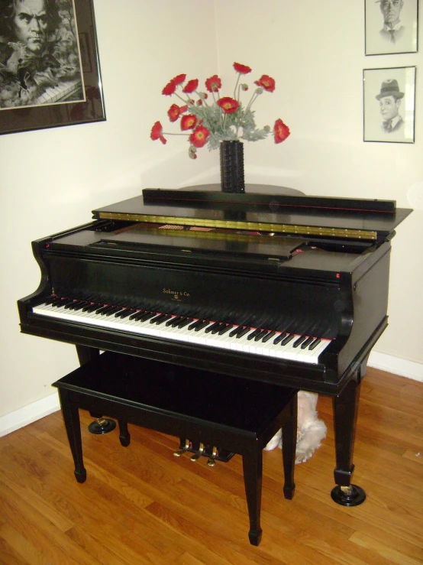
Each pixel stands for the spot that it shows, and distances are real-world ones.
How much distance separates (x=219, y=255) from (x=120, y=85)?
144 centimetres

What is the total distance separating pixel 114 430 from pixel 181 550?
0.87 m

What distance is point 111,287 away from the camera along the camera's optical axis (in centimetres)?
237

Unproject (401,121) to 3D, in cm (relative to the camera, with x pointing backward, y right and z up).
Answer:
(-285, 94, 80)

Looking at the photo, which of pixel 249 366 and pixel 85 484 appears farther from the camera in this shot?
pixel 85 484

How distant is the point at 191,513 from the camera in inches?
90.6

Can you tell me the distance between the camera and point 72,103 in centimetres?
283

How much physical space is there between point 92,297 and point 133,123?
1178 mm

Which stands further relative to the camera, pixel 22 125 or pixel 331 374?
pixel 22 125

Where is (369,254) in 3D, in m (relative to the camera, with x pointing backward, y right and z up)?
(-2.03, 0.56, 0.10)

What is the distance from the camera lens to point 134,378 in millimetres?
2330

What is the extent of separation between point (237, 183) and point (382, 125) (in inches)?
33.6

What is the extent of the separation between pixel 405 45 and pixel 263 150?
3.31ft

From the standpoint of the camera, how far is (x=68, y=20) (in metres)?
2.72

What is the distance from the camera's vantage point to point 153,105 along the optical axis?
324 cm

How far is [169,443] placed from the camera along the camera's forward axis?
2750 millimetres

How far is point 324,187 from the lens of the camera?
3.27 meters

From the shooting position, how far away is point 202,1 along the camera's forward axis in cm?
337

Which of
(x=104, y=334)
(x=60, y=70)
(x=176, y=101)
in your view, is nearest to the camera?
(x=104, y=334)

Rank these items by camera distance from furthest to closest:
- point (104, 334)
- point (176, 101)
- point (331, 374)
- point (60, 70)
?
point (176, 101), point (60, 70), point (104, 334), point (331, 374)

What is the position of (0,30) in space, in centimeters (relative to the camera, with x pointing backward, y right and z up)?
(-249, -91, 109)

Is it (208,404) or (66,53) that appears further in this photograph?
(66,53)

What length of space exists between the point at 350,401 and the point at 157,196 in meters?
1.39
